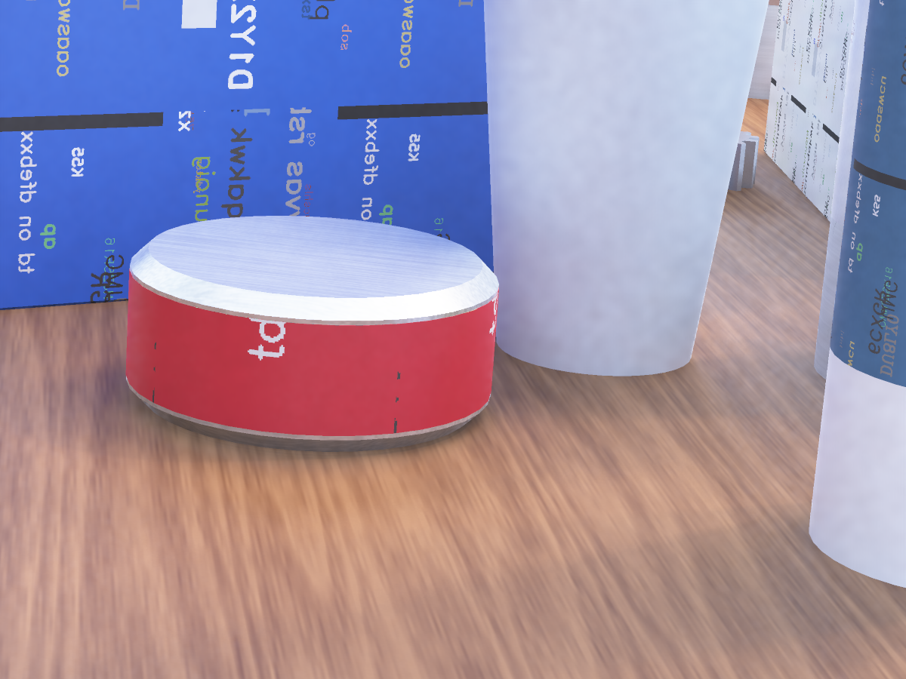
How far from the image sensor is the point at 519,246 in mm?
595

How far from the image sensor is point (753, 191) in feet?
2.717

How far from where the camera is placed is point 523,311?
1.966 ft

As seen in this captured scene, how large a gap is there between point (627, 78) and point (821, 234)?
0.218 m

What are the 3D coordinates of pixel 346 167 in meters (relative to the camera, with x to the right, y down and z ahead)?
(-0.029, -0.047, 0.655)

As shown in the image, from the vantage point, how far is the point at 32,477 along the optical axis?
1.624ft

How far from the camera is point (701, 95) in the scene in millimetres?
575

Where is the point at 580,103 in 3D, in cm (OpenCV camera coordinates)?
(3.1, -5.6, 57.2)

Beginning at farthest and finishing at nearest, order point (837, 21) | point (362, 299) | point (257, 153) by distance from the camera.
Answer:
point (837, 21) → point (257, 153) → point (362, 299)

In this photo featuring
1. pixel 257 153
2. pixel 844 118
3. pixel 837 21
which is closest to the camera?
pixel 844 118

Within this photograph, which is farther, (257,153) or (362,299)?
(257,153)

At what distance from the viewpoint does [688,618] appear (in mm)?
445

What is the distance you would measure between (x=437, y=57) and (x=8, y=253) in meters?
0.132

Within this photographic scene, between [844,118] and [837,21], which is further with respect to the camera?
[837,21]

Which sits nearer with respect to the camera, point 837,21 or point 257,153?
point 257,153

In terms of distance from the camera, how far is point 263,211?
0.645 m

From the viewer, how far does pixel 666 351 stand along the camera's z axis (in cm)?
60.0

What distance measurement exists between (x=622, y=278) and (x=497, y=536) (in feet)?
0.407

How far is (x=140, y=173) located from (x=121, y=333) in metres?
0.047

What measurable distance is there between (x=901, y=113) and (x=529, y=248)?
0.512 ft

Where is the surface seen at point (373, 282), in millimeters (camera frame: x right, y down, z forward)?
(-18, -13, 529)

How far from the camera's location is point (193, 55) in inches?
24.51

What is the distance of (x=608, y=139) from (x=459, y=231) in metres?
0.113
